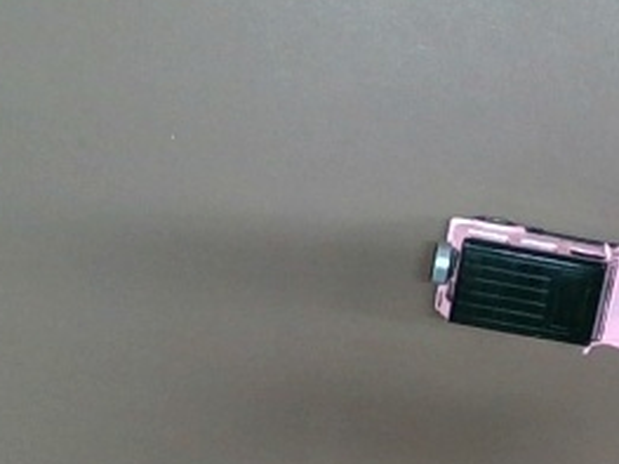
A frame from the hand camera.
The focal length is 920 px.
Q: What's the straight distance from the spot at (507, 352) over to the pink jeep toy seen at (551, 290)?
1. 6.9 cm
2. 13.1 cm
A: 1.
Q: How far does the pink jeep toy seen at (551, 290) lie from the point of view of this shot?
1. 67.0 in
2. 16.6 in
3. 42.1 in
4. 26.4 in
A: 2.
